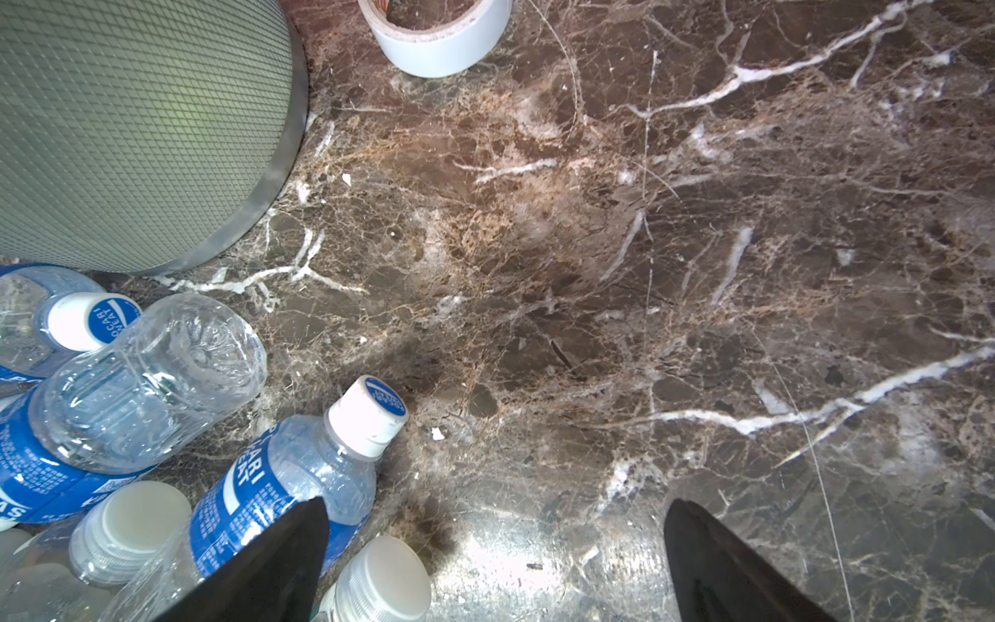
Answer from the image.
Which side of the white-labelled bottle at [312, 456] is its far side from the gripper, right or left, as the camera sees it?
left
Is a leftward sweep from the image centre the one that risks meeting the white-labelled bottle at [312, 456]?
yes
